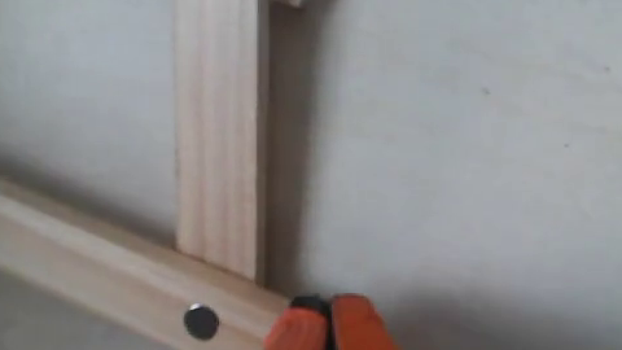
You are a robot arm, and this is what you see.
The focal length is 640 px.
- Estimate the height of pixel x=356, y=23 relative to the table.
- Its height is 0.0 cm.
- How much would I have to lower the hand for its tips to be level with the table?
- I'd estimate 1.9 cm.
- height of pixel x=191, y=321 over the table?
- Its height is 1.6 cm.
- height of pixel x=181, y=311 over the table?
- It's 1.5 cm up.
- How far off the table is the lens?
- It's 13.1 cm up.
